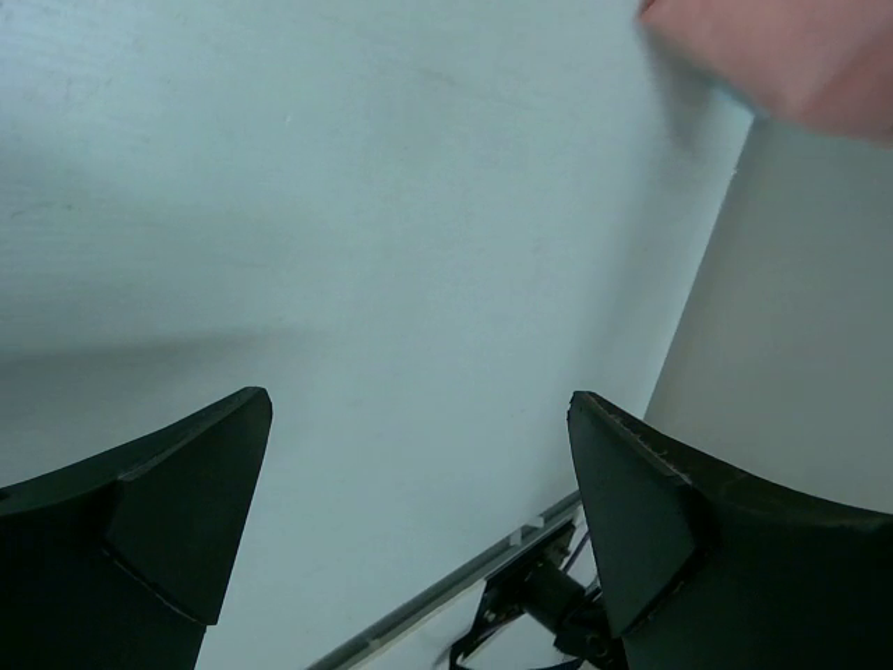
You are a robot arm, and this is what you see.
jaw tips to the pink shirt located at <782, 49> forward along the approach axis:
301 mm.
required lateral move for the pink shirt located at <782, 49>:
Right.
